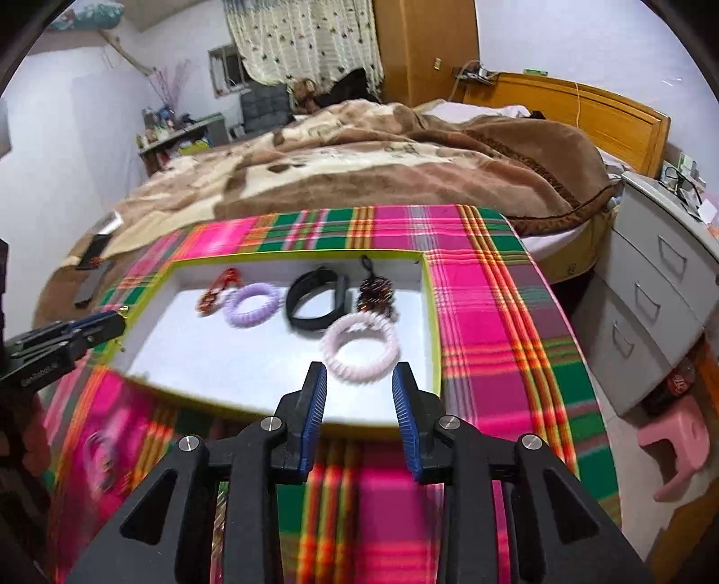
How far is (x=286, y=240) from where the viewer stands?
33.0cm

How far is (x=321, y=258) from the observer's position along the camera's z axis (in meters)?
0.250

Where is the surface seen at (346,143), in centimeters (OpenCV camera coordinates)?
(-4.2, -58.6, 90.9)

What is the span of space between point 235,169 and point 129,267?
0.588 metres

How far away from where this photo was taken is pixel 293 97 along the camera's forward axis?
6.131ft

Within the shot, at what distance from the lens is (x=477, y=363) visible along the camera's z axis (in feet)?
0.605

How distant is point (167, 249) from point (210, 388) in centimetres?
30.4

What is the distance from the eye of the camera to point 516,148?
0.627 m

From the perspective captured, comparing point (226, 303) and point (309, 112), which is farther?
point (309, 112)

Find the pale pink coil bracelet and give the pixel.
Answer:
(361, 346)

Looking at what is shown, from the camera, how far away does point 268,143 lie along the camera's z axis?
3.325ft

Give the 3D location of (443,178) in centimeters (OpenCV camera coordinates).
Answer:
(20.3, -29.1, 58.7)

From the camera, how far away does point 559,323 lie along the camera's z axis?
19.8 cm

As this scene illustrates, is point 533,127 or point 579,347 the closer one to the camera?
point 579,347

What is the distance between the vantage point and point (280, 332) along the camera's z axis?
22.0 cm

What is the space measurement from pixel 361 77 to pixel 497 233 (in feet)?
8.026

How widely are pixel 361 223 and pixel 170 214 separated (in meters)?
0.609

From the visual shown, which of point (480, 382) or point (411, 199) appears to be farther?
point (411, 199)
